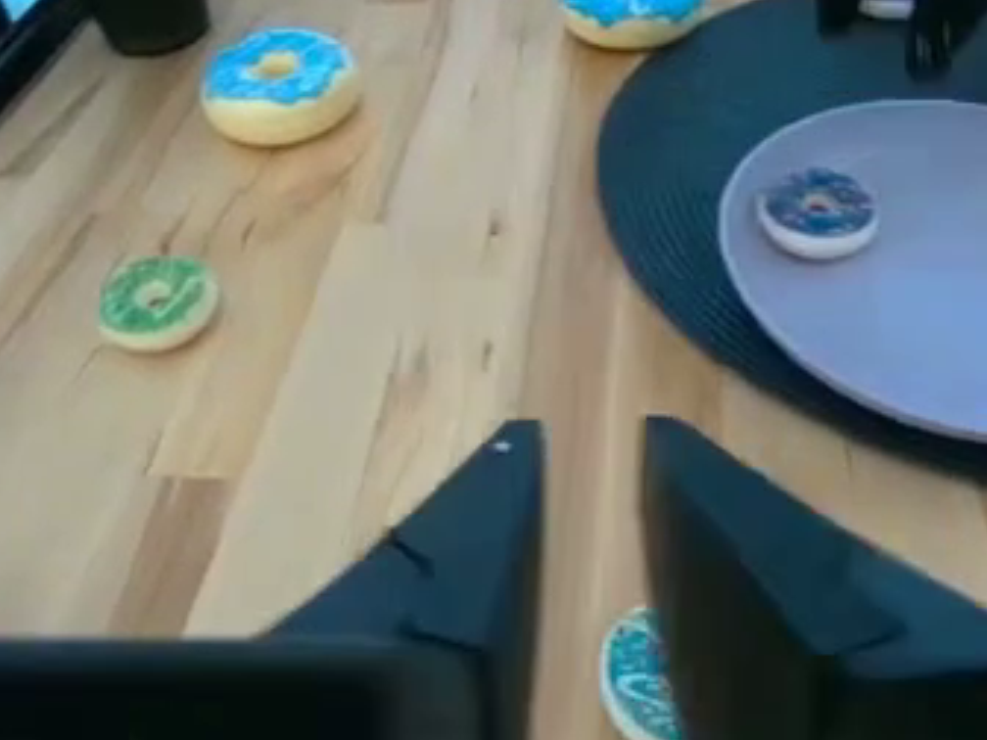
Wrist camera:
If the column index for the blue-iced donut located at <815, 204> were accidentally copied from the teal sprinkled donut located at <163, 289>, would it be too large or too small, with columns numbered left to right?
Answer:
too small
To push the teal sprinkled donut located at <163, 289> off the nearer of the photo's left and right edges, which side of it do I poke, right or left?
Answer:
right
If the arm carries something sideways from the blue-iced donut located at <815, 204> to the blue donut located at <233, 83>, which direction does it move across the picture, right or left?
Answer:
left
